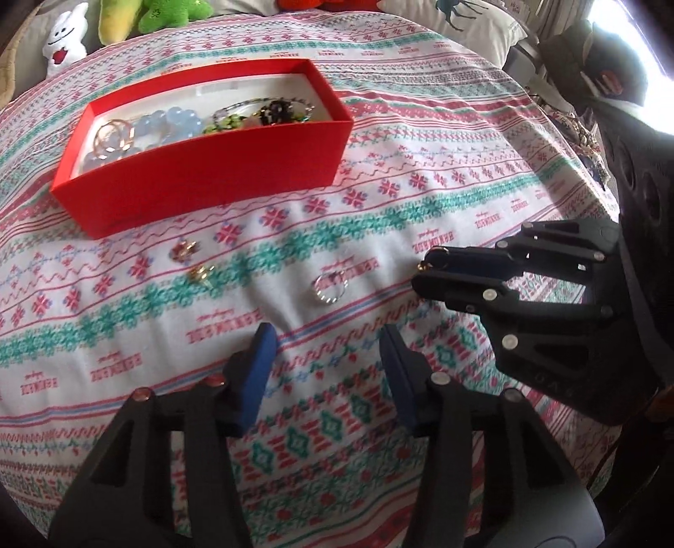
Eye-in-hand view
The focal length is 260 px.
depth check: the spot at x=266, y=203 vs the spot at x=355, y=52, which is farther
spot at x=355, y=52

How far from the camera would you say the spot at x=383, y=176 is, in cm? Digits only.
18.6

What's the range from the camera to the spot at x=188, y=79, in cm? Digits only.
13.5

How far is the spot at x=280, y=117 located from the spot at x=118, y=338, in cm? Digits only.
15.5

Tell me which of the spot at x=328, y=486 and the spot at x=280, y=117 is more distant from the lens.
spot at x=280, y=117

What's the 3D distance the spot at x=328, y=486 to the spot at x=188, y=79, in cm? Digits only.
26.4

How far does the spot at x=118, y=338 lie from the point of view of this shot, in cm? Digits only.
10.3

